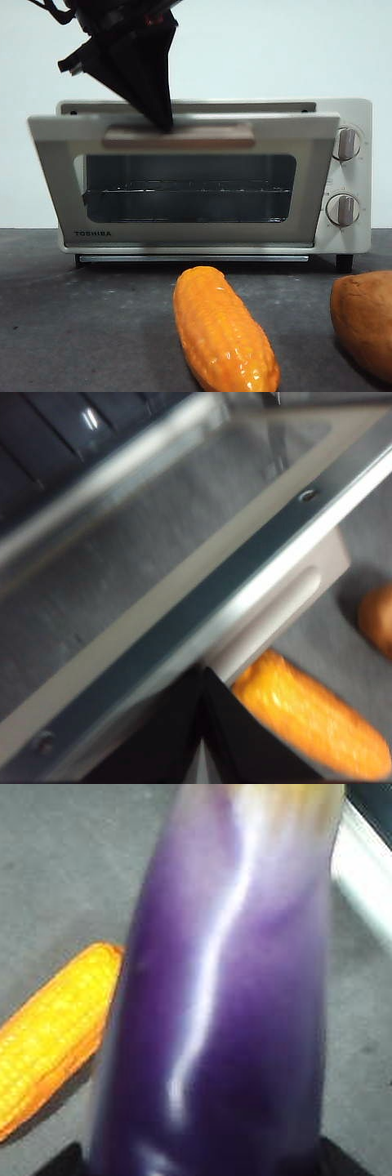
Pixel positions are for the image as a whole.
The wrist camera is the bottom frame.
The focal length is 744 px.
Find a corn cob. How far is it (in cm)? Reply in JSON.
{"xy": [33, 1048], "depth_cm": 38.6}
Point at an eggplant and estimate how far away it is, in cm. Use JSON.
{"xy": [224, 1037], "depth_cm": 9.5}
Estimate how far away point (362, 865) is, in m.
0.45
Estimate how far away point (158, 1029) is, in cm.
9.7
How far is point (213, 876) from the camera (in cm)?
10.0
